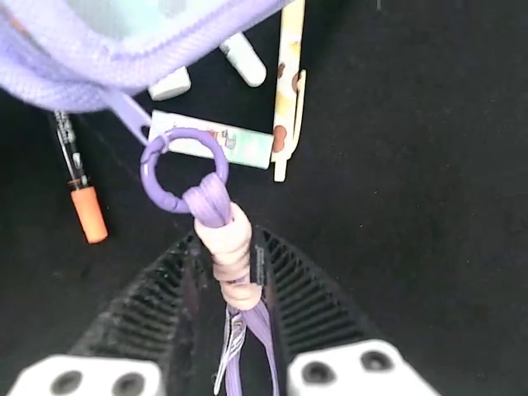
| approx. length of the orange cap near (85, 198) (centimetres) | 2.6 |
